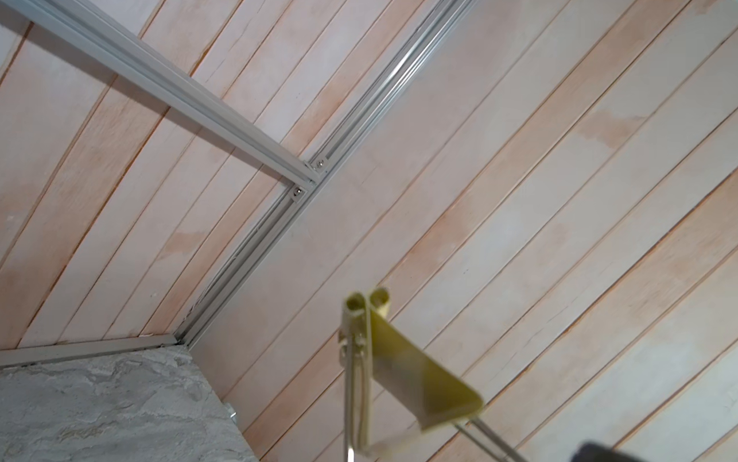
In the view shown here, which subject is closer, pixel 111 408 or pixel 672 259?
pixel 111 408

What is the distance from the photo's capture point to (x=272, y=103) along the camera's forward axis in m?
0.52

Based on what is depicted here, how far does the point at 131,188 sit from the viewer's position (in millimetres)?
445

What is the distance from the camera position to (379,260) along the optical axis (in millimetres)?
638

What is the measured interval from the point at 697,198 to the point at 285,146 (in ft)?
1.86

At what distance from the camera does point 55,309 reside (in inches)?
18.26

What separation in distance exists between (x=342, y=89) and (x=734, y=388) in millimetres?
640

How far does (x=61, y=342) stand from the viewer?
1.651 ft

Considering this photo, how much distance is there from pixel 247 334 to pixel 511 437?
18.01 inches

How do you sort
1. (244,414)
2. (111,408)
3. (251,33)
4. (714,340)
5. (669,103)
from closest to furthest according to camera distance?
(251,33)
(111,408)
(714,340)
(669,103)
(244,414)

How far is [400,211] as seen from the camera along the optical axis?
2.101 ft

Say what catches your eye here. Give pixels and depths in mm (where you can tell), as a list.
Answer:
- yellow clip (407,370)
- walls (579,209): 575 mm

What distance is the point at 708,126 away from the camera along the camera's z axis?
551mm

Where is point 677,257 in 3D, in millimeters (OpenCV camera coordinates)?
(406, 36, 536)

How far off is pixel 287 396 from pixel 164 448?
0.677ft

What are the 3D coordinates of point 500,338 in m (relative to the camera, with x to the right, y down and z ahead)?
(0.193, 0.151, 0.576)

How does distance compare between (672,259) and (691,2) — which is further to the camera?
(691,2)

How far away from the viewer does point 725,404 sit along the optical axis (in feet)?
1.64
